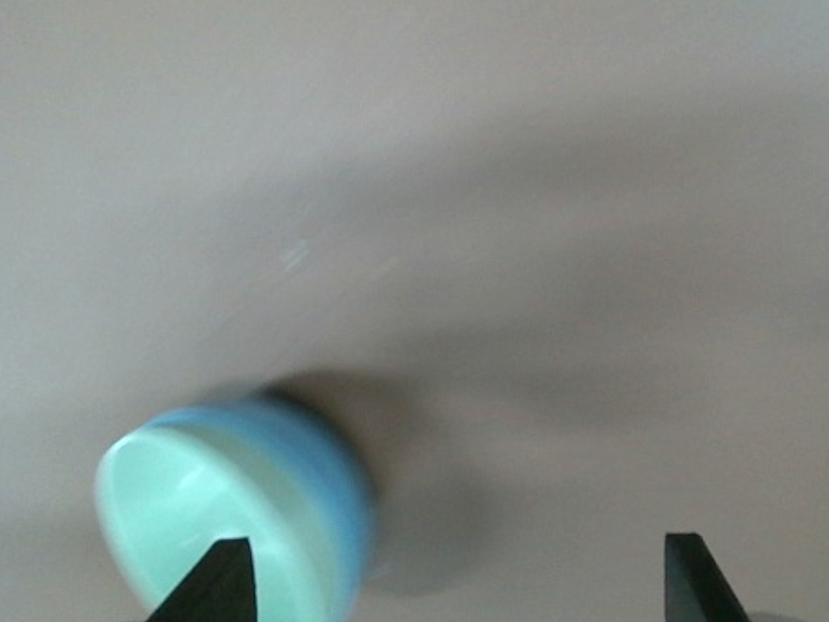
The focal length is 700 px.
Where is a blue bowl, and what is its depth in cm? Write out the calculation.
Location: (338, 489)
Edges: (131, 431), (353, 605)
Size in the image = √((353 - 131)² + (605 - 431)²) = 282 px
True size ≈ 12.6 cm
Depth = focal length × true size / size in the image = 700 × 12.6 / 282 = 31.3 cm
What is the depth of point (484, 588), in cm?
35.6
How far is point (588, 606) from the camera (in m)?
0.34
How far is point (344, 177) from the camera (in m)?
0.31
